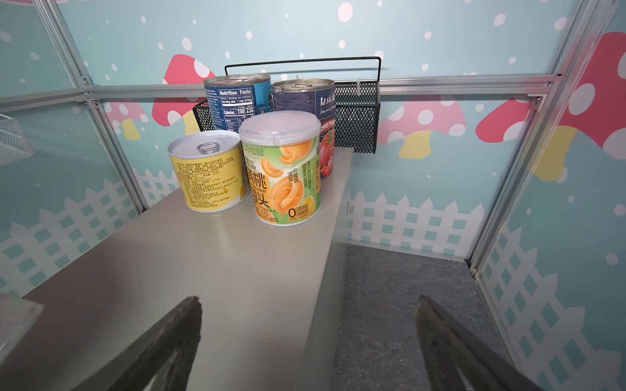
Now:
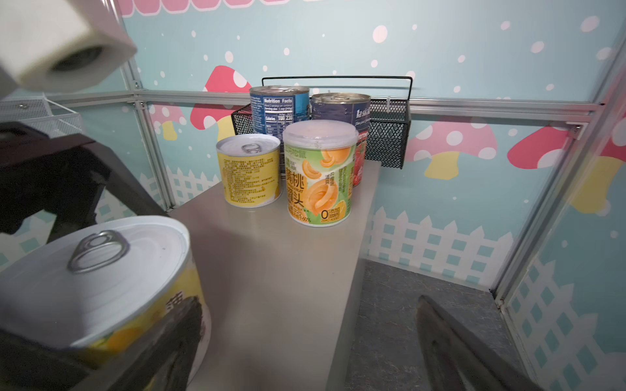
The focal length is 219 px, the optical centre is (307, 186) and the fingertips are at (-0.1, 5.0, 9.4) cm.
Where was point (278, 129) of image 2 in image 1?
[239, 123]
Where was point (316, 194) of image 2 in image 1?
[280, 193]
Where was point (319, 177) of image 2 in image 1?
[281, 175]
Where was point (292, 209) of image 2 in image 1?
[259, 210]
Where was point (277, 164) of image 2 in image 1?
[239, 163]
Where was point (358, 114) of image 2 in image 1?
[322, 102]
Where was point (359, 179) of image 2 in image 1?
[330, 169]
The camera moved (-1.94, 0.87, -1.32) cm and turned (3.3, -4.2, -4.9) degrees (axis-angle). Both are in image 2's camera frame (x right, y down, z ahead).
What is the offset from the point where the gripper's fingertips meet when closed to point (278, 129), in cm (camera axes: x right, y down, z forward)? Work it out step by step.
In image 1: (239, 123)
Lens distortion: small
With the camera's turn undone = (239, 123) rotated by (-3.3, 4.2, 4.9) degrees = (262, 133)
Shift in x = 262 - 278 = -16 px
Pixels from centre = 262 - 307 = -45 px
Depth = (focal length × move right - pixels from centre × move ahead) / shift = (219 × (-1.94) - (-45) × (-1.32)) / (-16) = (-424.86 - 59.4) / (-16) = -484.26 / (-16) = 30.3 cm
Right of the camera ≈ -3.9 cm
Down from the camera ≈ -7.4 cm
Offset = (right, down, depth) - fingertips = (-3.9, -7.4, 30.3) - (-0.1, 5.0, 9.4) = (-3.8, -12.4, 20.9) cm
If I closed now, would that point be between the fingertips? no
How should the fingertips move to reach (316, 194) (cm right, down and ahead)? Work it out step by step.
In image 1: (280, 193)
Lens distortion: small
With the camera's turn undone = (280, 193) rotated by (-3.3, 4.2, 4.9) degrees = (295, 204)
Shift in x = 295 - 316 = -21 px
Pixels from centre = 295 - 307 = -12 px
Depth = (focal length × move right - pixels from centre × move ahead) / shift = (219 × (-1.94) - (-12) × (-1.32)) / (-21) = (-424.86 - 15.84) / (-21) = -440.7 / (-21) = 21.0 cm
Right of the camera = (x - centre x) × depth / focal length = (316 - 307) × 21.0 / 219 = 0.9 cm
Down from the camera = (y - centre y) × depth / focal length = (194 - 186) × 21.0 / 219 = 0.8 cm
Offset = (right, down, depth) - fingertips = (0.9, 0.8, 21.0) - (-0.1, 5.0, 9.4) = (1.0, -4.2, 11.6) cm
If I closed now, would that point be between the fingertips? no
